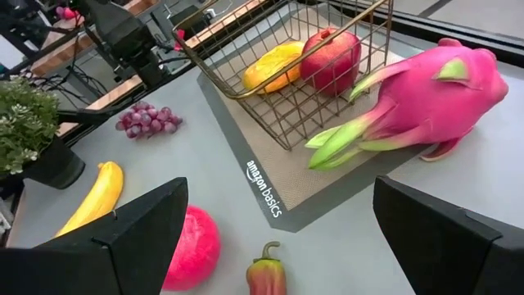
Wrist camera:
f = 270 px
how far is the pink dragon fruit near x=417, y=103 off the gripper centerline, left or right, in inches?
right: 4.8 in

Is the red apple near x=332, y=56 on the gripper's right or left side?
right

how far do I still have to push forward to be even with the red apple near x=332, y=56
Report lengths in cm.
22.9 cm

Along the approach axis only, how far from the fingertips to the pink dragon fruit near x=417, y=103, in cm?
12.6 cm

